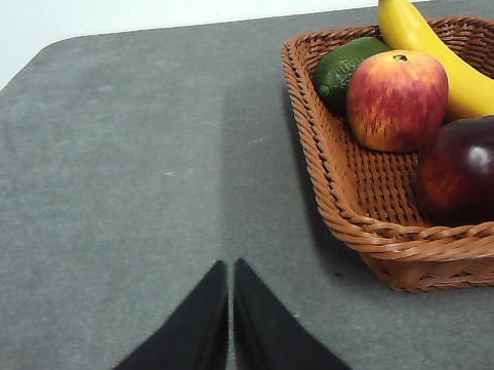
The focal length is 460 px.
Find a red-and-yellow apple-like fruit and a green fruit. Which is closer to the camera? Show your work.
Red-and-yellow apple-like fruit: pixel (398, 94), depth ≈ 31.2 cm
Green fruit: pixel (336, 68), depth ≈ 37.7 cm
Depths: 31.2 < 37.7
Closer to the camera: red-and-yellow apple-like fruit
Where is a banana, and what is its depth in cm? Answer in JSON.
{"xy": [477, 96], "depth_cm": 33.7}
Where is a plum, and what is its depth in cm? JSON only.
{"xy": [480, 168], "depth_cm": 23.8}
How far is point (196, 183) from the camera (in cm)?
36.0
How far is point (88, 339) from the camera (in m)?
0.250
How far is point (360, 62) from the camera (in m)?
0.374
